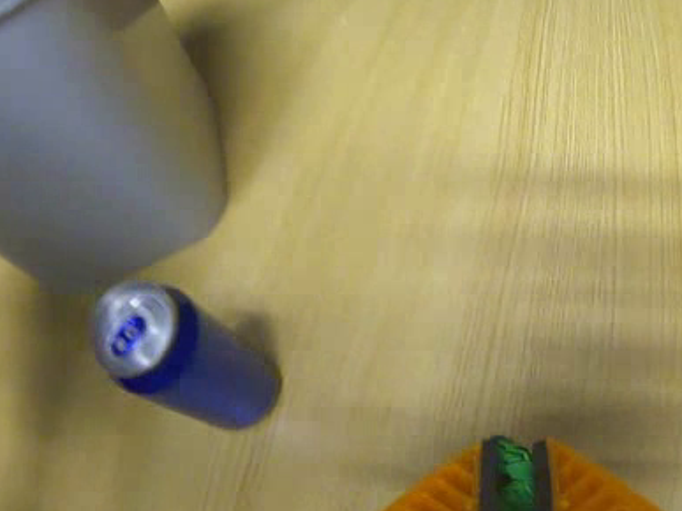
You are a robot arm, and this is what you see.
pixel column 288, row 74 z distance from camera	44.2 cm
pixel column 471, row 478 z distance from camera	12.7 cm
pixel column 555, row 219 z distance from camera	30.8 cm
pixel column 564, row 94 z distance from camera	35.3 cm
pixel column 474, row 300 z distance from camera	29.9 cm
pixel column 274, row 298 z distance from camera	33.8 cm
